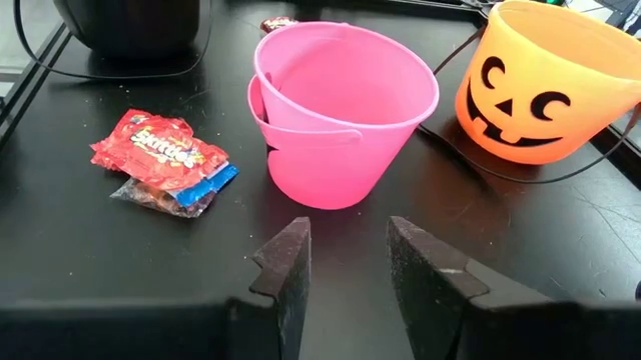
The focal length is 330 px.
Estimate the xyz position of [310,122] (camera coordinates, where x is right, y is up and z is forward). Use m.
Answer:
(-0.006, 0.036, 0.211)

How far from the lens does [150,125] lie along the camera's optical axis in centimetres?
29.2

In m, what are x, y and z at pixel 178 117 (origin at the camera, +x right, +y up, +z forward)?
(-0.152, 0.065, 0.348)

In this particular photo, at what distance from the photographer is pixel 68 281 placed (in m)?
0.223

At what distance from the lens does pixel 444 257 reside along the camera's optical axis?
0.246 ft

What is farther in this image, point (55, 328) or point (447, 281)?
point (447, 281)

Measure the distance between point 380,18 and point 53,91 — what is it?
20.83 inches

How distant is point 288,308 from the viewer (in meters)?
0.065

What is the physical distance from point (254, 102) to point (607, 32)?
416 millimetres

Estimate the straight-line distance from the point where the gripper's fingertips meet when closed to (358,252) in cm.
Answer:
17.7

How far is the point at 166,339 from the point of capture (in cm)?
3.4

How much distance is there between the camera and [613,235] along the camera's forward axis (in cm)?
34.4

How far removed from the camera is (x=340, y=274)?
0.262 metres

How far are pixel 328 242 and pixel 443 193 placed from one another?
5.64 inches

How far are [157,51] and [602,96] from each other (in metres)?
0.463

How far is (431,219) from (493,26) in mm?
210

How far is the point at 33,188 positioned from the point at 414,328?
31.8cm

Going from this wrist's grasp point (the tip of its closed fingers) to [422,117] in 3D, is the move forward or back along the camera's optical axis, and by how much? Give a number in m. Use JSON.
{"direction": "forward", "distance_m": 0.110}

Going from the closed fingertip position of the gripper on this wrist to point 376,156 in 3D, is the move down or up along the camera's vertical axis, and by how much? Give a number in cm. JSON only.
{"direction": "up", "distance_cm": 3.4}

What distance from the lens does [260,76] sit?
22.0cm

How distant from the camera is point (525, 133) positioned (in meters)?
0.344

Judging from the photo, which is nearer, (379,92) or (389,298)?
(389,298)

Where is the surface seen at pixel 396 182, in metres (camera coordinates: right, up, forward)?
(0.079, -0.005, 0.341)

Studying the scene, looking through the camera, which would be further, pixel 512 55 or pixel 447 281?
pixel 512 55

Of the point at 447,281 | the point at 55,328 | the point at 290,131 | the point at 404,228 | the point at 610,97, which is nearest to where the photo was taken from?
the point at 55,328

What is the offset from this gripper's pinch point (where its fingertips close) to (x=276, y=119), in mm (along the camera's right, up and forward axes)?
(-41, 60, 120)

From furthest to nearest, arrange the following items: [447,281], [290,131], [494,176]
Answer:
[494,176] → [290,131] → [447,281]
